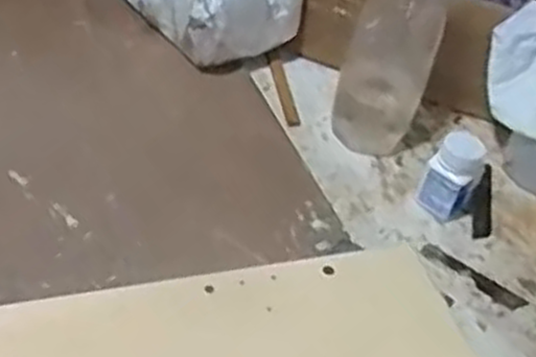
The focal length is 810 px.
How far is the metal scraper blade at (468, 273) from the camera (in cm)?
68.4
